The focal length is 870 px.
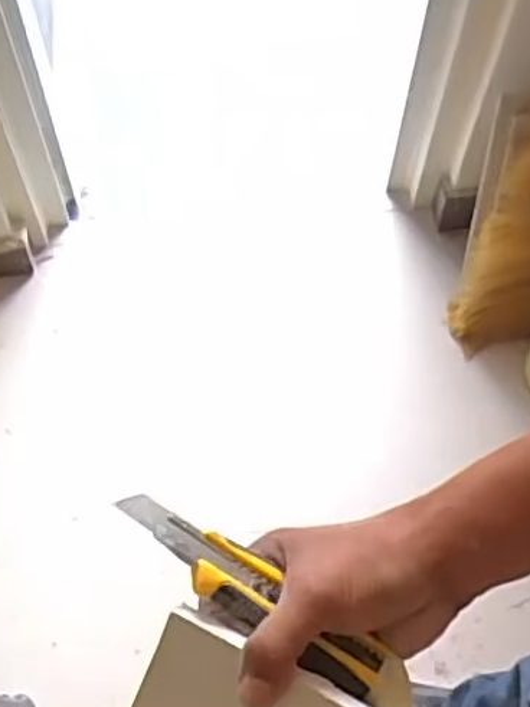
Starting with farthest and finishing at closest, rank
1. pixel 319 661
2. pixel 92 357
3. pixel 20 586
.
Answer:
pixel 92 357 > pixel 20 586 > pixel 319 661

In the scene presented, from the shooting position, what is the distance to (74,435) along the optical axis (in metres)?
1.58

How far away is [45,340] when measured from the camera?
67.21 inches

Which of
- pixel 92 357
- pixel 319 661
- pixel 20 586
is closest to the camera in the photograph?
pixel 319 661

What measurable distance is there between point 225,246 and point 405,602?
146.2 cm

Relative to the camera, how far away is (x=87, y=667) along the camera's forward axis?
4.431 ft

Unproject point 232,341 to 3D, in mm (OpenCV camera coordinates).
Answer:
(-69, -20, 1833)

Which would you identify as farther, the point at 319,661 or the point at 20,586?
the point at 20,586

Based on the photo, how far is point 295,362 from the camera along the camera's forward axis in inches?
71.78

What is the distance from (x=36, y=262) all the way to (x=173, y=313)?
0.31m

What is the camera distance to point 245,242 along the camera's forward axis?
6.008 feet

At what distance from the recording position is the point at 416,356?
5.995 ft

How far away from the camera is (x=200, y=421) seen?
1.81m

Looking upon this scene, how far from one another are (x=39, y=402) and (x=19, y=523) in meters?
0.26

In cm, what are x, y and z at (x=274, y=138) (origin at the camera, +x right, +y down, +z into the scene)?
(1.5, -41.8, 182.2)

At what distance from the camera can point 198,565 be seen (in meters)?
0.41

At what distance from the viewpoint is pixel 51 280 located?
69.79 inches

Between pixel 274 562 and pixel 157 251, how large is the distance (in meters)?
1.45

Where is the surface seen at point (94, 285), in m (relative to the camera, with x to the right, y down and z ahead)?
(-0.355, -0.136, 1.824)

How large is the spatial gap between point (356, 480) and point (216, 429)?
31.2cm

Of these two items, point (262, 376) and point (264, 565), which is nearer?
point (264, 565)

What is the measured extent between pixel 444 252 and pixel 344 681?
147.1cm
